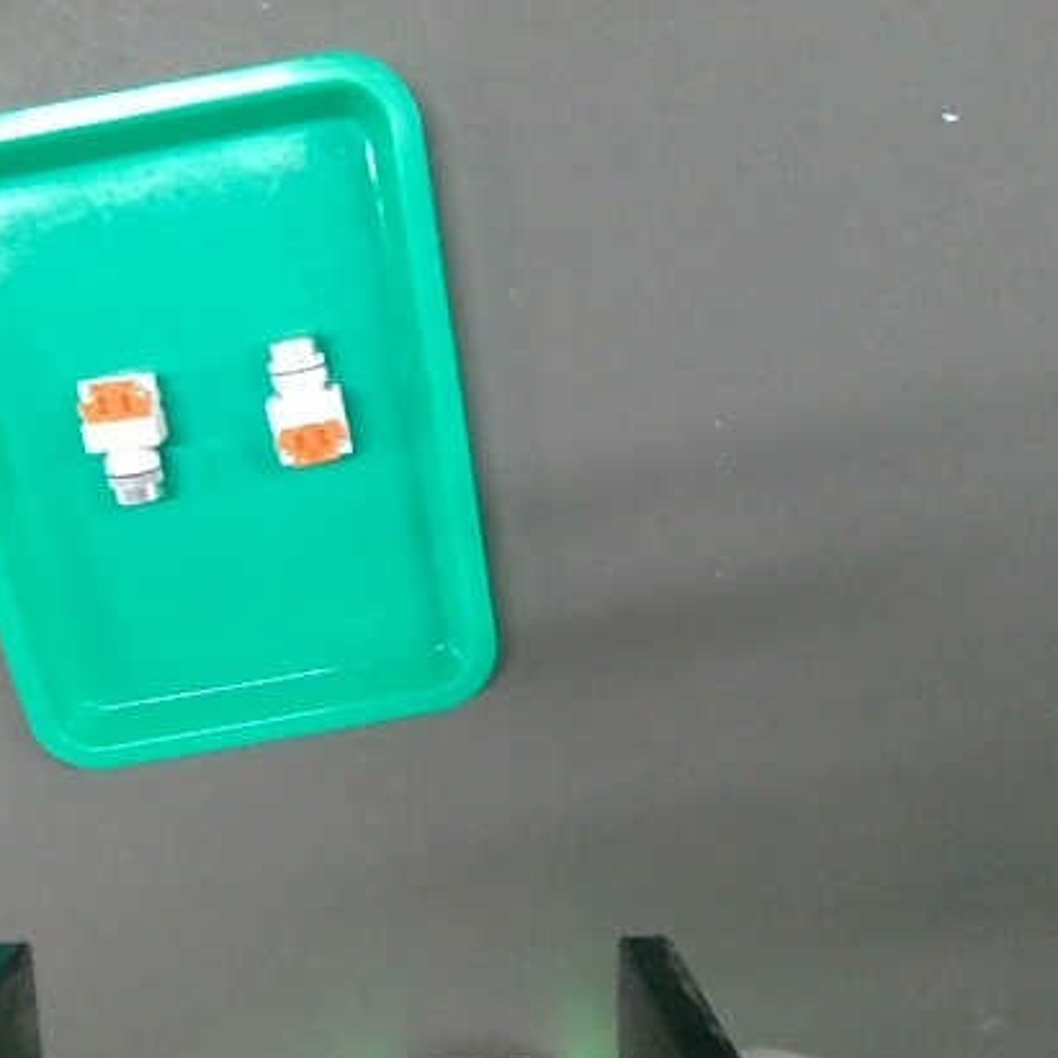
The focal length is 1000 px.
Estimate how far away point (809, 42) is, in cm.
47.6
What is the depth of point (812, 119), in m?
0.488
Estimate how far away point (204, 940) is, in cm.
64.3
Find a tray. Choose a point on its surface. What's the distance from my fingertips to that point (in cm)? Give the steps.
Where the fingertips would meet: at (331, 1006), depth ~ 16.4 cm
Tray: at (171, 230), depth ~ 49.4 cm
Forward = object depth - fingertip depth = 49.4 - 16.4 = 33.0 cm
Right of the fingertips ~ -10.1 cm
Down from the fingertips ~ -26.1 cm
Total distance = sqrt(forward**2 + right**2 + down**2) = sqrt(33.0**2 + (-10.1)**2 + (-26.1)**2) = 43.3 cm
